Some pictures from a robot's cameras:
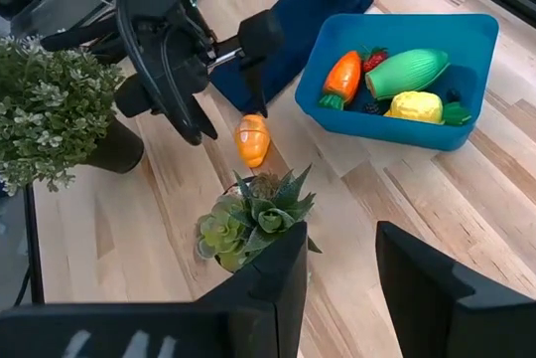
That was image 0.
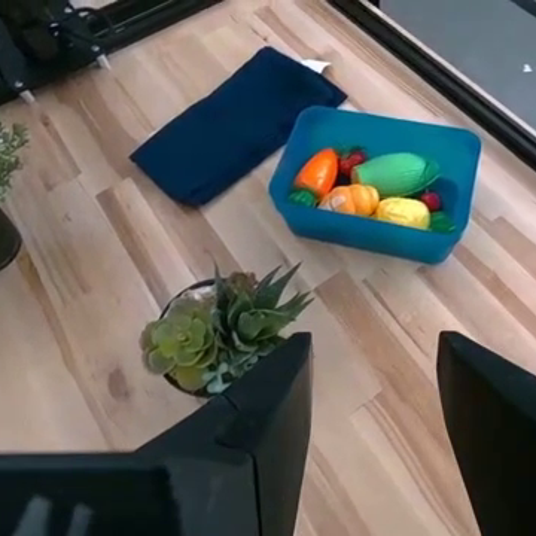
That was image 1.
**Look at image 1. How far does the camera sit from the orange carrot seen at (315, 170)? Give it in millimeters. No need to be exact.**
502 mm

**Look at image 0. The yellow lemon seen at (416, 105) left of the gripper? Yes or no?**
No

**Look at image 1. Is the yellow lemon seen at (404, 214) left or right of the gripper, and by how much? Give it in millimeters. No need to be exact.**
Right by 52 mm

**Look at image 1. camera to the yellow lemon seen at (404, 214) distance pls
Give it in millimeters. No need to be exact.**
455 mm

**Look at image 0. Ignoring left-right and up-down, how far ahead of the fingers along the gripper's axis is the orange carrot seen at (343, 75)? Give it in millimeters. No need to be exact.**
305 mm

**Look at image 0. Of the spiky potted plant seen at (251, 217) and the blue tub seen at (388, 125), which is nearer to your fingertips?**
The spiky potted plant

